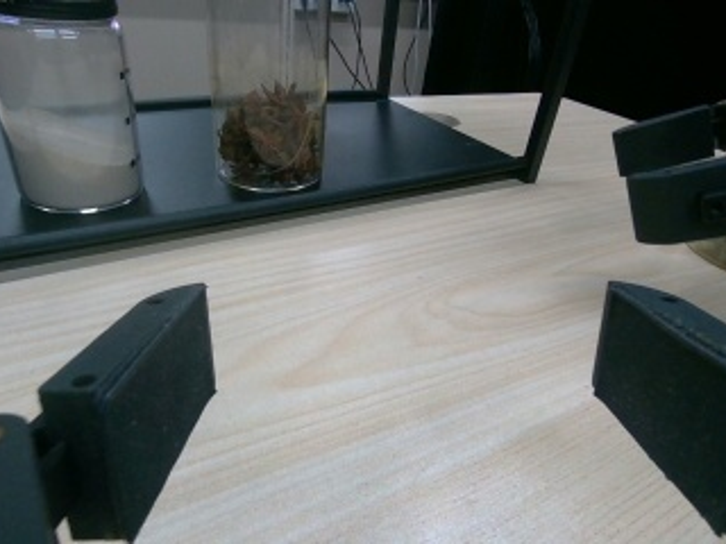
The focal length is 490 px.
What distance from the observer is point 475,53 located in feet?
4.585

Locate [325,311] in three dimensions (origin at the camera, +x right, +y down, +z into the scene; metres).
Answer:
(-0.016, 0.017, 0.208)

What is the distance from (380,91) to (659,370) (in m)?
0.451

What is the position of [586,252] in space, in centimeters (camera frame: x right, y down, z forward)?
(12.7, -1.1, 27.9)

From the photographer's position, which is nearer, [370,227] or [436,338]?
[436,338]

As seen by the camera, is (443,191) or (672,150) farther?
(443,191)

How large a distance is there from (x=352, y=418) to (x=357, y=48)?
167.8 cm

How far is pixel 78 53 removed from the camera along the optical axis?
206mm

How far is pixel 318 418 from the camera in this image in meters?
0.160

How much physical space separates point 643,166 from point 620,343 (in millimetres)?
189

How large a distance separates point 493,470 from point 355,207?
0.598 ft

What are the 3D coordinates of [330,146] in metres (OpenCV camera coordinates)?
(-0.024, -0.092, 0.358)

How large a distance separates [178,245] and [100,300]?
51mm

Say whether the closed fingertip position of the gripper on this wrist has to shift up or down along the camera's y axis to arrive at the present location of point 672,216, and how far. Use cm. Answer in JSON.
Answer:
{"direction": "up", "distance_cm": 2.3}

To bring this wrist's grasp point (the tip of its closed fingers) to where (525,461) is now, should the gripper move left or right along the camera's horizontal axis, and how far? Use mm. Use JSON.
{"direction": "right", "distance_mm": 41}

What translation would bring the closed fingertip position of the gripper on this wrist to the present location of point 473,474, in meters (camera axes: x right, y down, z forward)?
(0.023, 0.055, 0.036)

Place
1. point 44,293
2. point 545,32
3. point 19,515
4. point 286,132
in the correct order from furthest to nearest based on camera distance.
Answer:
point 545,32 > point 286,132 > point 44,293 > point 19,515

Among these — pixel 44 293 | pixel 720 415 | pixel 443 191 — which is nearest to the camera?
pixel 720 415

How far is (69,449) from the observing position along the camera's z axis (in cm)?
6.4

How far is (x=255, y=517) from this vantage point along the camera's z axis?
13.0 cm

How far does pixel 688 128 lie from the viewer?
0.223 metres

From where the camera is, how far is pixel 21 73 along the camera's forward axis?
202 millimetres

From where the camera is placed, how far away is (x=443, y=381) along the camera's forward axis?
7.10 inches

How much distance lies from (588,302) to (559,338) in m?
0.039

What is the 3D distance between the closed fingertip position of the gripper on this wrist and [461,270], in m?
0.142

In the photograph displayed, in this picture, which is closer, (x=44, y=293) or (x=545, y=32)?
(x=44, y=293)

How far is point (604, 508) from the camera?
0.471 feet
